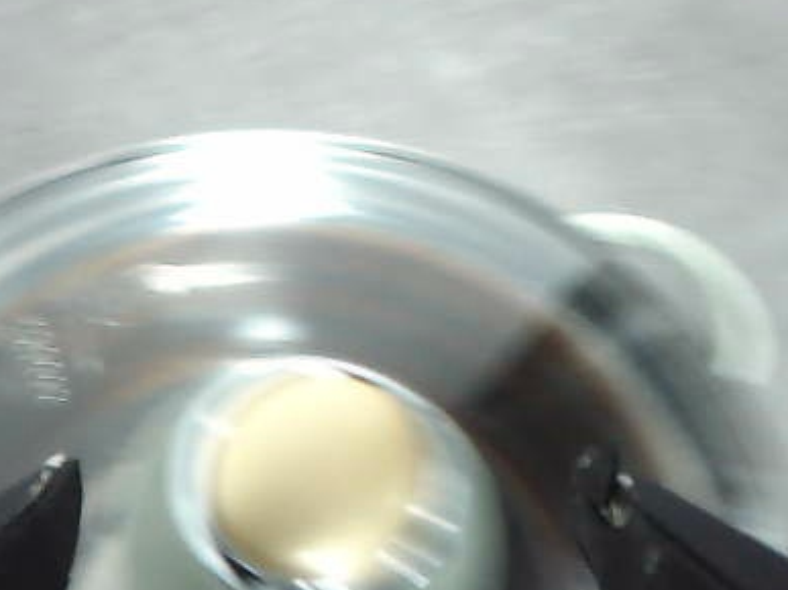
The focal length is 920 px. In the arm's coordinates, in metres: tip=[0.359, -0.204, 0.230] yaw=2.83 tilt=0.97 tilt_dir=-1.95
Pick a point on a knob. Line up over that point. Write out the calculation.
Knob: at (316, 542)
Spot straight below the gripper: (319, 536)
Error right in the picture ≈ -0.001 m
Error up in the picture ≈ 0.000 m
Picture right, in the arm's axes = (cos(yaw), sin(yaw)) = (cos(2.83), sin(2.83)) = (-0.952, 0.307)
Picture up, in the arm's axes = (-sin(yaw), cos(yaw)) = (-0.307, -0.952)
Move = error right * picture right + error up * picture up = -0.001 * (-0.952, 0.307) + 0.000 * (-0.307, -0.952) = (0.001, 0.000) m
Goal = tip + move = (0.359, -0.204) + (0.001, 0.000) = (0.360, -0.204) m
Length of the move = sqrt(0.001^2 + 0.000^2) = 0.001 m
Lined up before moving (within 0.02 m)? 0.001 < 0.02, so yes
